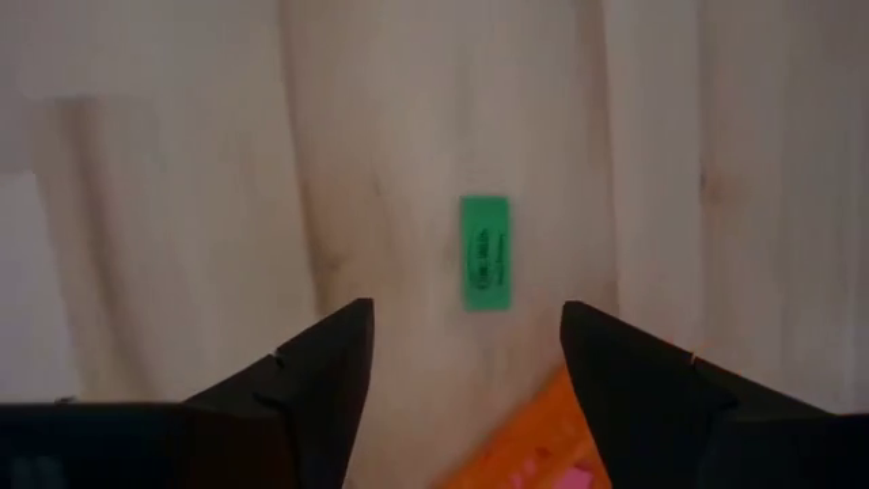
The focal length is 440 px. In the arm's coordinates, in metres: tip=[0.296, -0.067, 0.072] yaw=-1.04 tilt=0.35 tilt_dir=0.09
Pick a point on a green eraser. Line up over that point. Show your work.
Green eraser: at (485, 254)
Spot straight below the gripper: (432, 285)
Offset right in the picture ≈ 0.023 m
Offset up in the picture ≈ 0.014 m
Picture right, in the arm's axes = (cos(yaw), sin(yaw)) = (cos(-1.04), sin(-1.04)) = (0.506, -0.862)
Picture up, in the arm's axes = (-sin(yaw), cos(yaw)) = (0.862, 0.506)
Move = offset right × picture right + offset up × picture up = 0.023 × (0.506, -0.862) + 0.014 × (0.862, 0.506) = (0.024, -0.013) m
Goal = tip + move = (0.296, -0.067) + (0.024, -0.013) = (0.320, -0.080) m
Length of the move = √(0.024² + (-0.013)²) = 0.027 m
Lined up to begin with (within 0.02 m)? 0.027 ≥ 0.02, so no
